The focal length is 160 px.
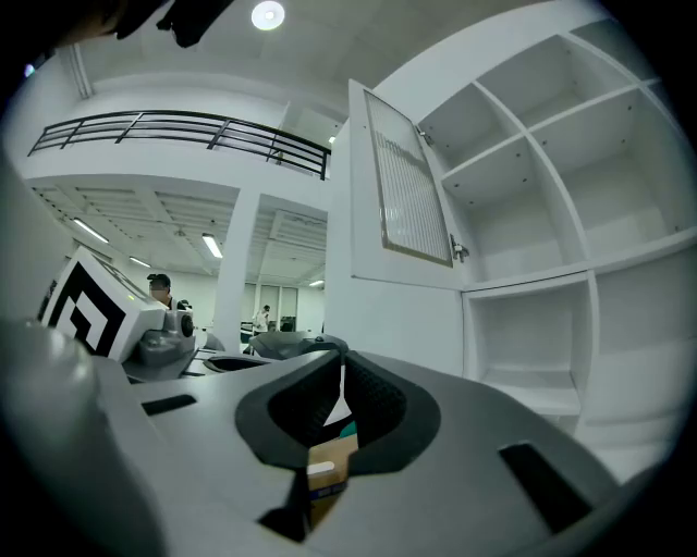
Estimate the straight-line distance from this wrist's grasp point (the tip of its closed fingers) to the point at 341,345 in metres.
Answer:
0.795

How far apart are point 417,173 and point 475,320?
0.386m

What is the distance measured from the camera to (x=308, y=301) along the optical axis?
5.640 meters

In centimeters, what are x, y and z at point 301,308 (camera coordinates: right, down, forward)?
(-154.8, 123.4, 545.7)

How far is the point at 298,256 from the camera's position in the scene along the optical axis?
3.733 meters

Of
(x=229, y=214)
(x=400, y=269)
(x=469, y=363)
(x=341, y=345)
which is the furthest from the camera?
(x=229, y=214)

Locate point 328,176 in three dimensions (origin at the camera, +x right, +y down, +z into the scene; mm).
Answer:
(-264, -1408, 2215)

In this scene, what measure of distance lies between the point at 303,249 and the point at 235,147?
219.5 cm

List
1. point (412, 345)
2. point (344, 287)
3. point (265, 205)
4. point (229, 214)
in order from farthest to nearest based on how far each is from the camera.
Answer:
point (229, 214) > point (265, 205) > point (344, 287) > point (412, 345)

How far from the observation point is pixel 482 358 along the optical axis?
344 millimetres

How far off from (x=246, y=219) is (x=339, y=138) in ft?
5.905

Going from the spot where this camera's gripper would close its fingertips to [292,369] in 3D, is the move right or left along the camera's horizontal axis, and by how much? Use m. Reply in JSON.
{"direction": "left", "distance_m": 0.021}

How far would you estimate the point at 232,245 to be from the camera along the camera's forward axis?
1.246 metres

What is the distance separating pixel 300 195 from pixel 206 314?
4932 millimetres

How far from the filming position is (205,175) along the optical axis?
120.8 cm

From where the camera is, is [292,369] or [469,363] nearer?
[292,369]

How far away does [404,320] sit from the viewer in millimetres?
767

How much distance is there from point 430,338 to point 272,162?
8.085 feet

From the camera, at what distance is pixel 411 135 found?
0.410m

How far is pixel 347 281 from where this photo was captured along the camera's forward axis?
49.64 inches

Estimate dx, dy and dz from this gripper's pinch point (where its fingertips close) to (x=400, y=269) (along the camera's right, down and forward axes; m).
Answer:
(0.087, -0.058, 0.132)

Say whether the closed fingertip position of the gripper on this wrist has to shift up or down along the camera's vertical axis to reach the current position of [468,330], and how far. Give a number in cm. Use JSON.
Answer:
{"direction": "down", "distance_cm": 8.2}

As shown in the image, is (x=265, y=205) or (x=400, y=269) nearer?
(x=400, y=269)

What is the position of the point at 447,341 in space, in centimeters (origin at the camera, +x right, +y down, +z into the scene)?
(39.6, 27.0, 56.1)

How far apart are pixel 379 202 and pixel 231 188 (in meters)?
1.810

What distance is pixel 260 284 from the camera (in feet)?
16.434

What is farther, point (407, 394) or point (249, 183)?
point (249, 183)
